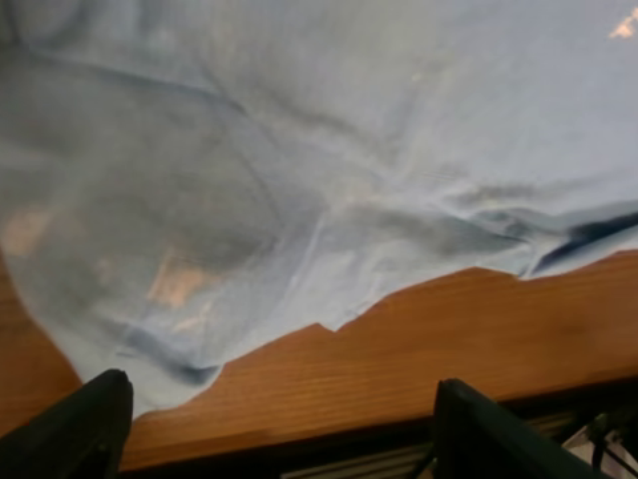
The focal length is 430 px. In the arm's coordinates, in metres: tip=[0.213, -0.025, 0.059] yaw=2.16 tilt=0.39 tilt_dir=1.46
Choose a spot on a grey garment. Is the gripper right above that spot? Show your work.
Grey garment: at (255, 160)
Going straight down, the gripper lands at: (221, 207)
Offset right in the image ≈ 0.013 m
Offset up in the image ≈ 0.016 m
Image right, in the arm's axes = (cos(yaw), sin(yaw)) = (cos(2.16), sin(2.16)) = (-0.556, 0.831)
Image up, in the arm's axes = (-sin(yaw), cos(yaw)) = (-0.831, -0.556)
Move = offset right · image right + offset up · image up = 0.013 · (-0.556, 0.831) + 0.016 · (-0.831, -0.556) = (-0.021, 0.002) m
Goal = tip + move = (0.213, -0.025) + (-0.021, 0.002) = (0.192, -0.023) m
Length of the move = √((-0.021)² + 0.002²) = 0.021 m
Lined up (within 0.02 m)? 0.021 ≥ 0.02, so no
